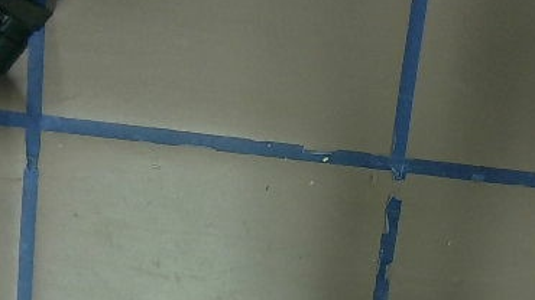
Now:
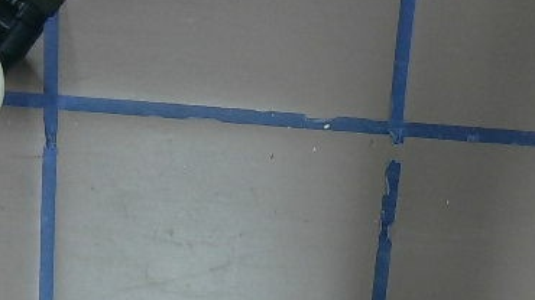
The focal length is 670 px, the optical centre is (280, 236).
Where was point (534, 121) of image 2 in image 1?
out of view
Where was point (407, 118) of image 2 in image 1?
[409, 154]
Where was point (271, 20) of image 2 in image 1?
[271, 46]
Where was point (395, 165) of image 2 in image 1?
[395, 202]
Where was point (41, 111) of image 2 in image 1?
[23, 131]
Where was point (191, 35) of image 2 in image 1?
[186, 58]
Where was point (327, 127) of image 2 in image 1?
[326, 160]
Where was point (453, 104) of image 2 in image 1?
[459, 141]
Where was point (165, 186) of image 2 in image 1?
[153, 216]
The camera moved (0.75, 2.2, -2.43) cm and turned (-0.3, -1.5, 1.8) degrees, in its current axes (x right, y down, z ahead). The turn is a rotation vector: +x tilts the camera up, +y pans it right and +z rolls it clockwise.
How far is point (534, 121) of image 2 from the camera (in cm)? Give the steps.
In image 1: out of view, so can't triangulate
Depth ≈ 45.8 cm
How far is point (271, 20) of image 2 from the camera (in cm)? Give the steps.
In image 1: (271, 46)
Lens distortion: small
With the camera's turn undone = (271, 46) rotated by (0.3, 1.5, -1.8) degrees = (283, 42)
Disparity in y = 42 - 20 = 22 px
Pixels from centre = 42 - 236 = -194 px
Depth = (focal length × move down - pixels from centre × move ahead) / disparity = (670 × 2.2 - (-194) × (-2.43)) / 22 = (1474 - 471.42) / 22 = 1002.58 / 22 = 45.6 cm
